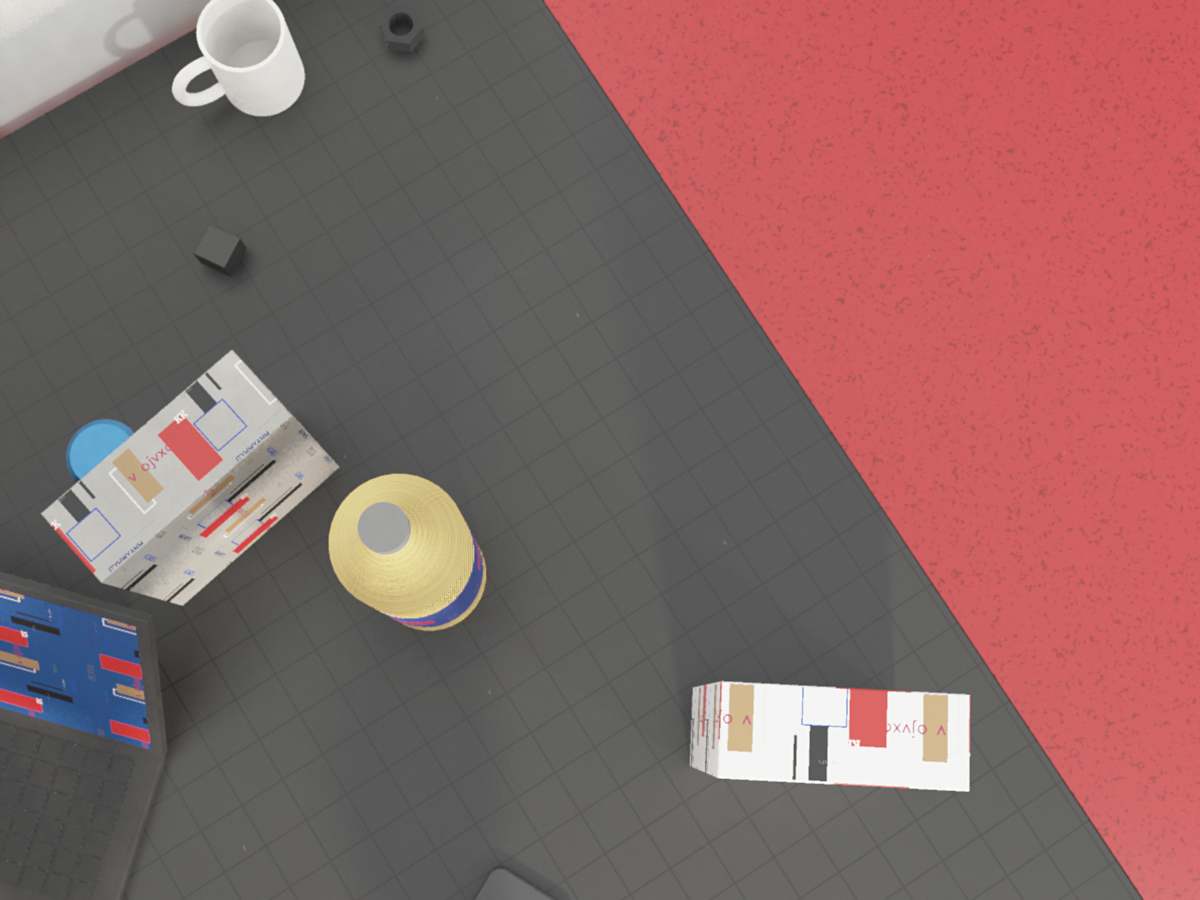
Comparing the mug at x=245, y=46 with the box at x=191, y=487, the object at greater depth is the mug.
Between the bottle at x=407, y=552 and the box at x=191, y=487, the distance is 17.3 centimetres.
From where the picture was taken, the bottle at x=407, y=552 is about 92.6 centimetres away.
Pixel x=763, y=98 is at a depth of 223.8 centimetres.
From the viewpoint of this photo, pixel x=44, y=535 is 120.6 centimetres away.
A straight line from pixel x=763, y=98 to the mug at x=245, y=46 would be 111.6 centimetres long.
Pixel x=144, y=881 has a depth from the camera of 116.3 centimetres.
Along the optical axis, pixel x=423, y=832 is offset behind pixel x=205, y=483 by 17.2 centimetres.
